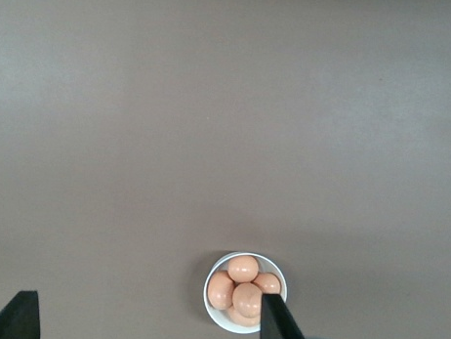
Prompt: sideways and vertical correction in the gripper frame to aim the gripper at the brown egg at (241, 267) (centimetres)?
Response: It's 10.3 cm to the right and 12.6 cm down in the gripper's frame.

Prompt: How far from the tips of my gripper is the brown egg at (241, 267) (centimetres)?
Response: About 38.5 cm from the brown egg at (241, 267).

